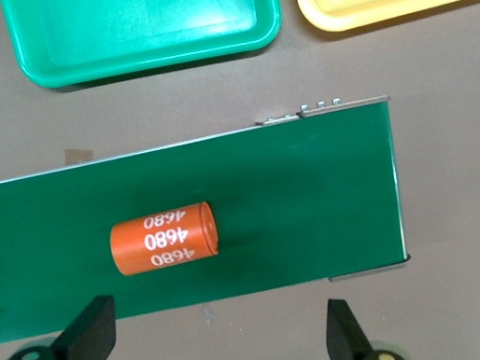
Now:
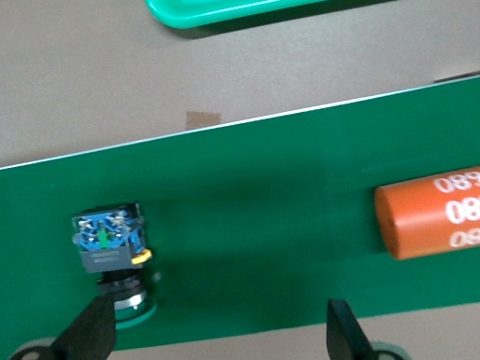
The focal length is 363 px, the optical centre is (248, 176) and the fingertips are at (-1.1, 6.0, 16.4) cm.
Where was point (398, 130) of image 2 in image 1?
[201, 167]
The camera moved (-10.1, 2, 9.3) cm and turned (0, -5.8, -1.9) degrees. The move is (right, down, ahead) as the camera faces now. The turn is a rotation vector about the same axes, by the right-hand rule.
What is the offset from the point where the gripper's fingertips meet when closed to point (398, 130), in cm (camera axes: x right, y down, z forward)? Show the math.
Match in image 1: (201, 167)
Lens distortion: small
With the camera's turn undone = (201, 167) rotated by (0, 5.8, 1.9) degrees = (238, 166)
Shift in x = 238 - 398 = -160 px
Pixels from centre = 238 - 248 = -10 px
Depth = (focal length × move right - pixels from centre × move ahead) / shift = (363 × (-10.1) - (-10) × 9.3) / (-160) = (-3666.3 - (-93)) / (-160) = -3573.3 / (-160) = 22.3 cm
Right of the camera = (x - centre x) × depth / focal length = (398 - 248) × 22.3 / 363 = 9.2 cm
Down from the camera = (y - centre y) × depth / focal length = (130 - 176) × 22.3 / 363 = -2.8 cm
Offset = (right, down, depth) - fingertips = (9.2, -2.8, 22.3) - (-1.1, 6.0, 16.4) = (10.3, -8.8, 5.9) cm
Between the fingers? no
